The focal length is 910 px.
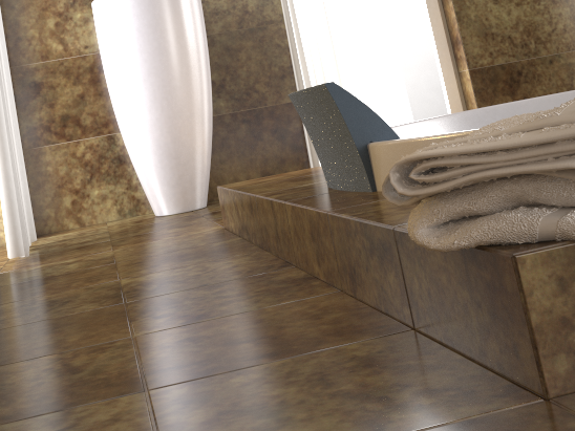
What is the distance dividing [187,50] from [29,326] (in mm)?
2021

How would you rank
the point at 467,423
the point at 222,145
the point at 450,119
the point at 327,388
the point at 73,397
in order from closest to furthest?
the point at 467,423 → the point at 327,388 → the point at 73,397 → the point at 450,119 → the point at 222,145

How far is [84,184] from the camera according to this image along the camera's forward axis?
3928 mm

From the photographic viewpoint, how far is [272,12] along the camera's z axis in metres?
4.05

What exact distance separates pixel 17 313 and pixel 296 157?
7.58ft

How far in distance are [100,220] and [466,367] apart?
3.08m

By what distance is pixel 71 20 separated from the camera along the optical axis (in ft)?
12.7

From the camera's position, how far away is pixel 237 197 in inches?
96.8

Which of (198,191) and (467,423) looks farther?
(198,191)

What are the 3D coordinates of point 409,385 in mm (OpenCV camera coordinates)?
(119, 160, 1001)

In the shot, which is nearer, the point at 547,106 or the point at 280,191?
the point at 280,191

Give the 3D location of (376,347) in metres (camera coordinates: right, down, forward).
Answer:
(0.10, 0.15, 1.17)

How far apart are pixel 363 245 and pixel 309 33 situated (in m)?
2.81

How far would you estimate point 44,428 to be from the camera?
3.53 ft

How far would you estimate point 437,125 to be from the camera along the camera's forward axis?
2.72 meters

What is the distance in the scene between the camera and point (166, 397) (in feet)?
3.65

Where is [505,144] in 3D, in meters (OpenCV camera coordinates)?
(0.21, -0.07, 0.90)

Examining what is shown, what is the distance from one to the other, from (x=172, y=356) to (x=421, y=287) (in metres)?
0.36

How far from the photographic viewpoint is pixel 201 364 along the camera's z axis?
1.24 metres

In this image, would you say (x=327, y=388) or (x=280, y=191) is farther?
(x=280, y=191)

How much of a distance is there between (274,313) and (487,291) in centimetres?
56

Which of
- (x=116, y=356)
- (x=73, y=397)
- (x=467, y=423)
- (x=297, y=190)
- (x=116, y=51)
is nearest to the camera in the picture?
(x=467, y=423)

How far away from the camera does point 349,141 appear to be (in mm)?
1729
